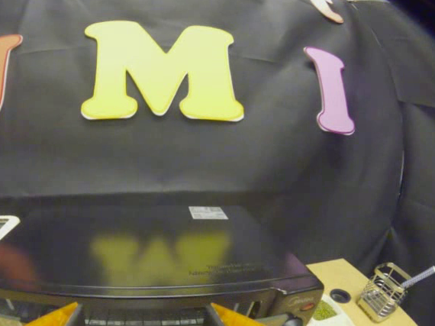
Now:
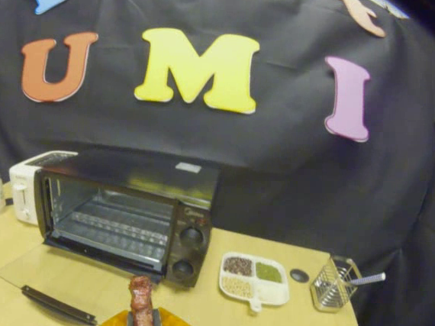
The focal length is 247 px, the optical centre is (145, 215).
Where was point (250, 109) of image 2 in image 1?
[239, 115]
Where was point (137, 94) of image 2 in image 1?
[86, 112]
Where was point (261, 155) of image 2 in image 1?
[259, 172]
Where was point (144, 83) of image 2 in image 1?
[94, 95]
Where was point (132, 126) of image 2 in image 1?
[85, 161]
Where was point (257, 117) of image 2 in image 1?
[246, 125]
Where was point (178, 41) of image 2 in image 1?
[135, 35]
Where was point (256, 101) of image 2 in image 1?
[242, 105]
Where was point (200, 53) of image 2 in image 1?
[165, 48]
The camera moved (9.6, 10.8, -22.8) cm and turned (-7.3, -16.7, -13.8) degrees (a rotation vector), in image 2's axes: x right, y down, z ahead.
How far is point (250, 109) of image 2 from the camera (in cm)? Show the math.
In image 1: (239, 115)
Lens distortion: too large to triangulate
Depth by eye ≈ 58.9 cm
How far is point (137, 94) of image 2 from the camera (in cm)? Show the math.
In image 1: (86, 112)
Lens distortion: too large to triangulate
Depth by eye ≈ 65.4 cm
